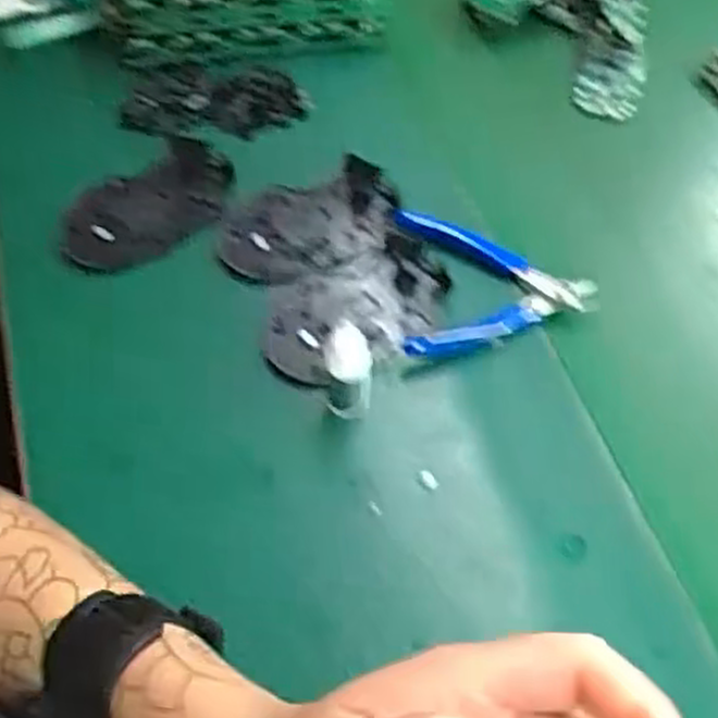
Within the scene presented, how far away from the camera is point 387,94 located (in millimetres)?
630

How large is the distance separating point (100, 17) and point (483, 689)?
0.57 metres

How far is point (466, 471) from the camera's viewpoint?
0.47m

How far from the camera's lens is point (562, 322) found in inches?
20.73

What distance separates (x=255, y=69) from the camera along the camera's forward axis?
644 mm

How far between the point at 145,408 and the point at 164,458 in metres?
0.03

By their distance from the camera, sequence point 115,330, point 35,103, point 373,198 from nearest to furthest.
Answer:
point 115,330
point 373,198
point 35,103

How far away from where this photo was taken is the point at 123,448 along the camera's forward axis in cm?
46.0

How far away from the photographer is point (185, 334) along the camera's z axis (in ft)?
1.66

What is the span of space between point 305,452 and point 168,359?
0.10 metres

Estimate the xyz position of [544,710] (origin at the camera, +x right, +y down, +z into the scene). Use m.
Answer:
(0.052, 0.098, 0.239)

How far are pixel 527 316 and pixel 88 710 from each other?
0.32m

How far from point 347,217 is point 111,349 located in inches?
6.74

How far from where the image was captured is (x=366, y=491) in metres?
0.46

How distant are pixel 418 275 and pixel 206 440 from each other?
165 millimetres

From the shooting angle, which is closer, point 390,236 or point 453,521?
point 453,521

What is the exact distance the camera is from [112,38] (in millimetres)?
639

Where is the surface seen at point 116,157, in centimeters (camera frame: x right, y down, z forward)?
(-16.2, -13.5, 58.8)

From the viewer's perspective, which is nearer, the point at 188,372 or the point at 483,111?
the point at 188,372

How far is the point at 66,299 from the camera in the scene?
519 mm

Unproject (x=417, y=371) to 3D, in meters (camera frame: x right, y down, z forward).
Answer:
(0.033, 0.007, 0.495)

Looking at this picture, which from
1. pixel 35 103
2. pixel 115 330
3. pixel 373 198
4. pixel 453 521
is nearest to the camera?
pixel 453 521
